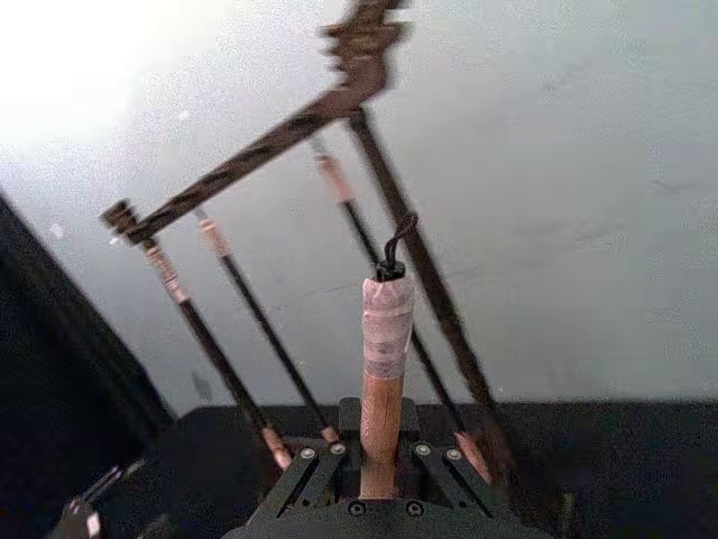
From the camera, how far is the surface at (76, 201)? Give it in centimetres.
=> roughly 76.4 cm
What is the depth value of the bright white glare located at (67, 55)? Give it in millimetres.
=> roughly 590 mm
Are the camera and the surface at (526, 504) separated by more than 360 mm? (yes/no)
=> no
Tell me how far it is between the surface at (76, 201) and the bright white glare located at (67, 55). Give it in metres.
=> roughly 0.262 m
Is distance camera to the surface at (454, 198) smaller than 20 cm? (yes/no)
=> no
